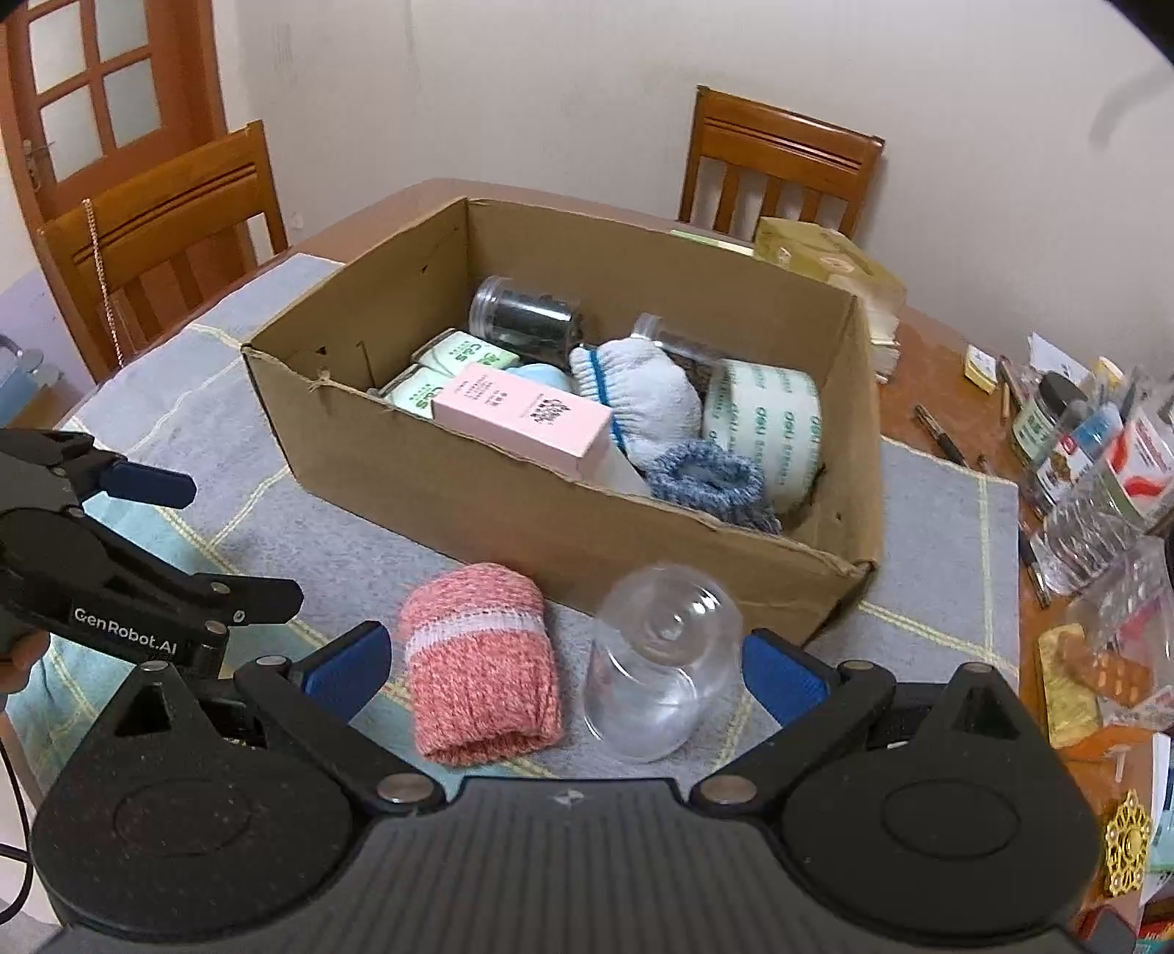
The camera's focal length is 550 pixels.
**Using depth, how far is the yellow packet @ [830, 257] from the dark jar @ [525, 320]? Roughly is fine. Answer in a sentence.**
Going straight from the yellow packet @ [830, 257] to the dark jar @ [525, 320] covers 26 cm.

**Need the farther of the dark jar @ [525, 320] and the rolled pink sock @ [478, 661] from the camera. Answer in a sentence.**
Between the dark jar @ [525, 320] and the rolled pink sock @ [478, 661], the object deeper in the scene is the dark jar.

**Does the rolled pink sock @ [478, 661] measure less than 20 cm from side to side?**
Yep.

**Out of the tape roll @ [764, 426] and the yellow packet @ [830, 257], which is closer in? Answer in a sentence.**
Comparing the tape roll @ [764, 426] and the yellow packet @ [830, 257], the smaller distance from the camera belongs to the tape roll.

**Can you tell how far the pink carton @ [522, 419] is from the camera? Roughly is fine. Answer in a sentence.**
From the viewpoint of this photo, the pink carton @ [522, 419] is 24 cm away.

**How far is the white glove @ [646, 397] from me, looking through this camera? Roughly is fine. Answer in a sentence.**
The white glove @ [646, 397] is at a depth of 30 cm.

